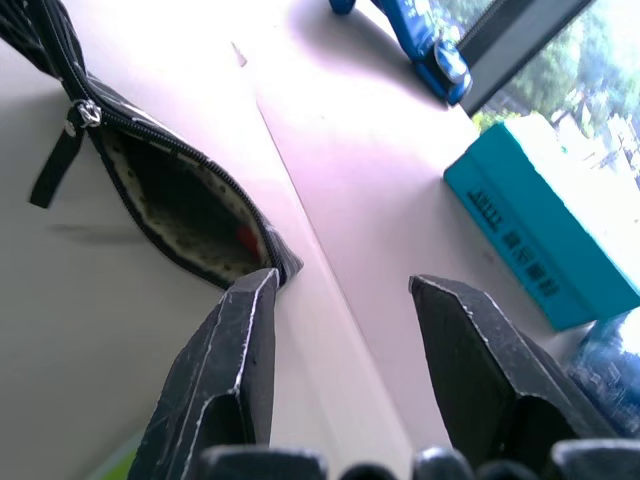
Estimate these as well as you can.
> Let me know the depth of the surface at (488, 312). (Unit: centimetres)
Roughly 7.2 centimetres.
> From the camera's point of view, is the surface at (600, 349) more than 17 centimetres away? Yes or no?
Yes.
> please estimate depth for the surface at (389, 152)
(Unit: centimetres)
Roughly 41.0 centimetres.
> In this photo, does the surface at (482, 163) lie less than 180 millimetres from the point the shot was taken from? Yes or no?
No.
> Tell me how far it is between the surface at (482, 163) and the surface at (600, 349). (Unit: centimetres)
Roughly 19.2 centimetres.
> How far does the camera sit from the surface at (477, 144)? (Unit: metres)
Roughly 0.380 metres.
